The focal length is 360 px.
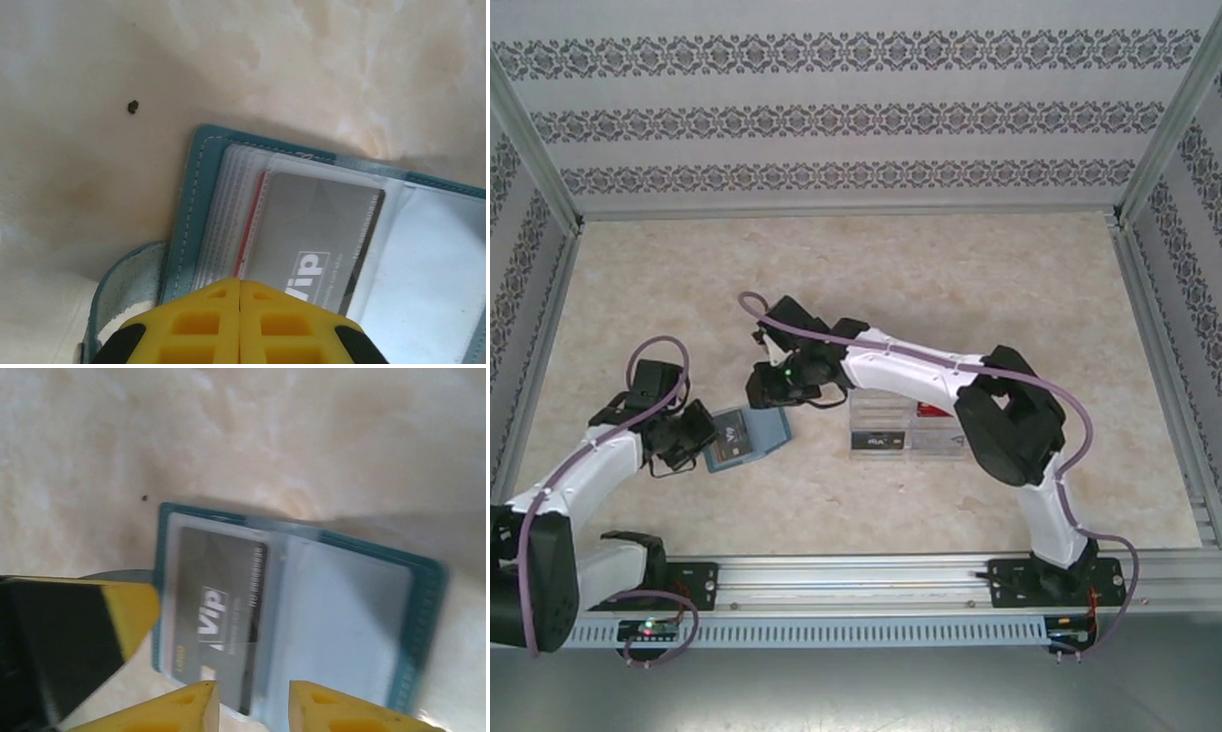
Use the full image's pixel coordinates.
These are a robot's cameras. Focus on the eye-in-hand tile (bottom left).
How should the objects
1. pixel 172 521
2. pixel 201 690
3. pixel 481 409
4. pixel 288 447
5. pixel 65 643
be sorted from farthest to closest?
pixel 172 521
pixel 288 447
pixel 65 643
pixel 481 409
pixel 201 690

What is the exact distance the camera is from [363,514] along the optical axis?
144mm

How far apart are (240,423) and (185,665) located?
0.13m

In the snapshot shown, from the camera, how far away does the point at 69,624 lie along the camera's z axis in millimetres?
141

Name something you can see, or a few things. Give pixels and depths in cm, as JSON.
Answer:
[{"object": "grey card", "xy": [215, 604], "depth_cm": 17.7}]

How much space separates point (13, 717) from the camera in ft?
0.42

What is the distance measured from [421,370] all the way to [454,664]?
0.358 ft

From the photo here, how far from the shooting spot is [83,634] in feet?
0.47

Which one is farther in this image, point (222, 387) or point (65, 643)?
point (222, 387)

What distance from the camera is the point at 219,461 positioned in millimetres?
182

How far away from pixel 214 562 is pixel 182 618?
0.04 m

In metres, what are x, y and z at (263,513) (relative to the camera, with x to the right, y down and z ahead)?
(0.010, -0.018, 0.170)

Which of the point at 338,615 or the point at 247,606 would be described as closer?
the point at 338,615

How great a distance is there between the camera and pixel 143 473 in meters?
0.21

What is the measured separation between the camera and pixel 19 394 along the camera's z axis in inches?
11.25

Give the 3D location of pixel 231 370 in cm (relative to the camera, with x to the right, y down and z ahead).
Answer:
(-0.5, -8.6, 17.3)

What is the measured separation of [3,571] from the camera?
33.2cm

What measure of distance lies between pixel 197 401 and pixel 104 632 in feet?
0.40
